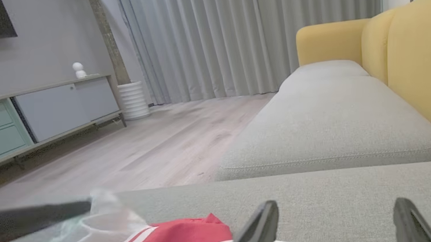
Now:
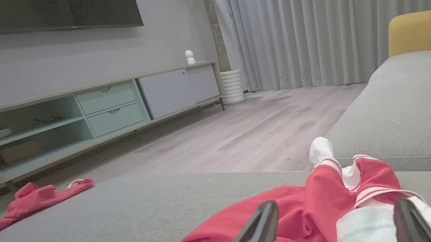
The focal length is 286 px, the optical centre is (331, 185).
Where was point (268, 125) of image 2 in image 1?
[179, 139]
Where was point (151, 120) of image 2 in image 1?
[35, 143]
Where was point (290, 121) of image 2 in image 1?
[203, 133]
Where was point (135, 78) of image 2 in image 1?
[10, 97]
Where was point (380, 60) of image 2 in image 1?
[292, 69]
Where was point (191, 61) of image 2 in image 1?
[80, 74]
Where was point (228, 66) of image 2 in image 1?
[127, 79]
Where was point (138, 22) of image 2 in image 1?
[11, 33]
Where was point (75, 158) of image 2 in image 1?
out of view
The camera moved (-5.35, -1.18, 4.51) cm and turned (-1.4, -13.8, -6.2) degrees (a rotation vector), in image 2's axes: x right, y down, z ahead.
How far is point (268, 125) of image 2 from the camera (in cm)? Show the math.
Match in image 1: (179, 139)
Lens distortion: small
With the camera's turn undone = (179, 139) rotated by (1.4, 13.8, 6.2) degrees = (264, 125)
Disparity in x = 264 - 268 = -4 px, too small to triangulate
Depth ~ 223.1 cm
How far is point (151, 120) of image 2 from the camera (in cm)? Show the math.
Match in image 1: (35, 143)
Lens distortion: too large to triangulate
Depth ~ 220.1 cm
